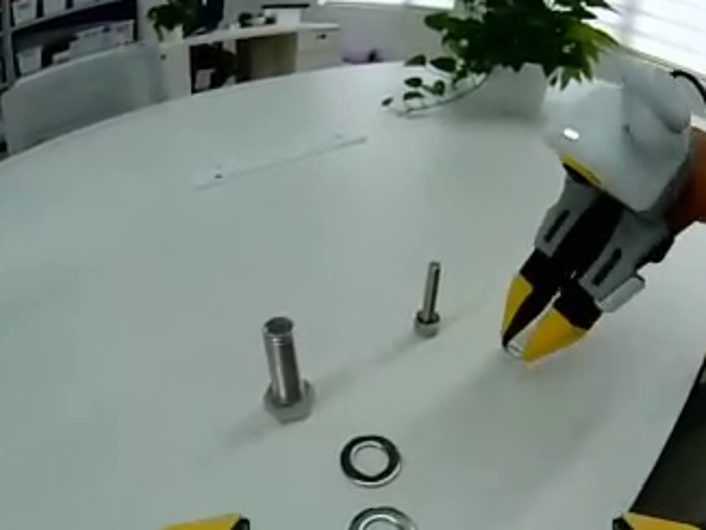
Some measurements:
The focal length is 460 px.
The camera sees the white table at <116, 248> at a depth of 46.3 cm.
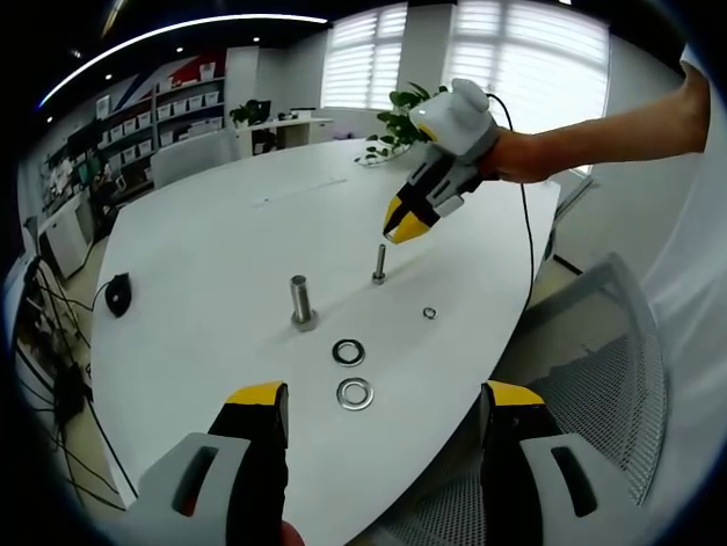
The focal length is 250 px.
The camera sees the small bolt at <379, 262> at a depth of 33.3 cm.
